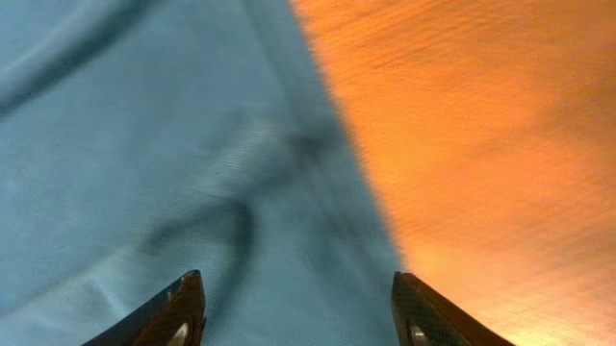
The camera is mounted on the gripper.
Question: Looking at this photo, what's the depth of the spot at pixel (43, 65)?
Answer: 7.1 inches

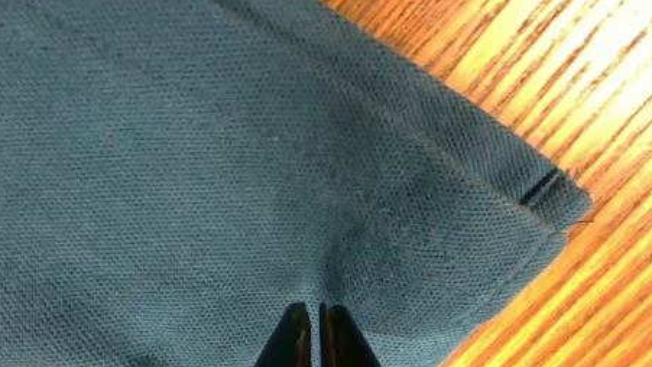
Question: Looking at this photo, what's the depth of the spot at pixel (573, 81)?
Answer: 3.9 inches

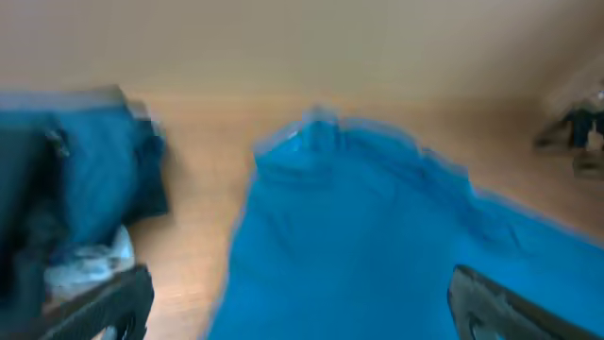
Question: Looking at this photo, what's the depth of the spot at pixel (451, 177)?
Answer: 22.7 inches

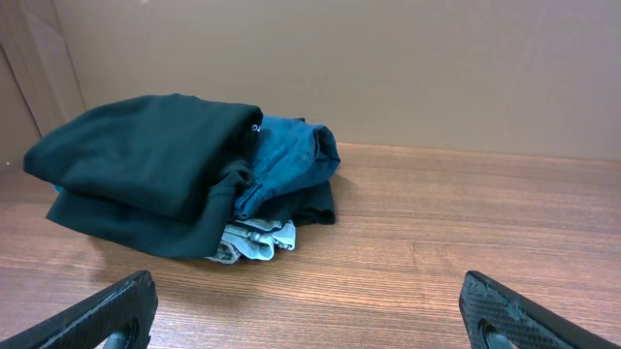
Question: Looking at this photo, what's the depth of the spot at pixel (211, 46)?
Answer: 21.7 inches

